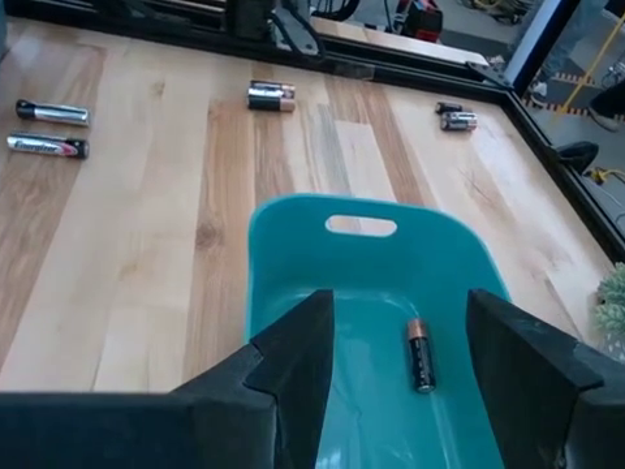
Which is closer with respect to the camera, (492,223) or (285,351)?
(285,351)

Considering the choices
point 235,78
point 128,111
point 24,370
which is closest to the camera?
point 24,370

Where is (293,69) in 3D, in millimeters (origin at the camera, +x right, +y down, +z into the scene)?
(-22, -203, 526)

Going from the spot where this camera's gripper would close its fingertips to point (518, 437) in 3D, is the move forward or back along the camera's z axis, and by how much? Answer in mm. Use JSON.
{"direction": "back", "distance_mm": 34}

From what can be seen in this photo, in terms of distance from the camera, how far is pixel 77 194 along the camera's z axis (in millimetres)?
324

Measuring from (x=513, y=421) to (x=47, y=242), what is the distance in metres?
0.301

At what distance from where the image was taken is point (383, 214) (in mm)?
266

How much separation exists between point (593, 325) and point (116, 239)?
38.4 centimetres

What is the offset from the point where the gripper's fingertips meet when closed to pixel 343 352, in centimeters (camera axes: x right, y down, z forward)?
(-0.2, 5.8, 16.8)

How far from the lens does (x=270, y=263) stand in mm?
264

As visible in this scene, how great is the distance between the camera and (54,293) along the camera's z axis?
0.878ft

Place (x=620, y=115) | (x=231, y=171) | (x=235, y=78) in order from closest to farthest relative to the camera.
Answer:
1. (x=231, y=171)
2. (x=235, y=78)
3. (x=620, y=115)

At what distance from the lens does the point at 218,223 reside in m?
0.331

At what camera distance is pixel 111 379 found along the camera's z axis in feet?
0.788

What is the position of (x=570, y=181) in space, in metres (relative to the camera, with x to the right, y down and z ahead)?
(0.304, -0.062, 0.466)

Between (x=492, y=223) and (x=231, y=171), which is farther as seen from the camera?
(x=492, y=223)

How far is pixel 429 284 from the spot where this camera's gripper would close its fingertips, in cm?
19.2

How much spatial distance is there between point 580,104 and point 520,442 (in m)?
3.627

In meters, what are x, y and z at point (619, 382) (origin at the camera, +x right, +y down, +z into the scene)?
(0.044, 0.021, 0.056)

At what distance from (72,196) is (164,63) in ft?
0.712

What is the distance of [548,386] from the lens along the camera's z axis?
0.062 meters

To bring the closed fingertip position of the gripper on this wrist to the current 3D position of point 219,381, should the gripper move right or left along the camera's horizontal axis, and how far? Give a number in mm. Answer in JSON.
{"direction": "left", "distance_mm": 36}

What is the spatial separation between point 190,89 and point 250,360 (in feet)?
1.409

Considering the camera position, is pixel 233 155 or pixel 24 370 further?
pixel 233 155

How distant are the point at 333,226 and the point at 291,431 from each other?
0.219 metres

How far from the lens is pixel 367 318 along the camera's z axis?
11.62 inches

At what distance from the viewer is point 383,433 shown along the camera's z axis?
0.243 m
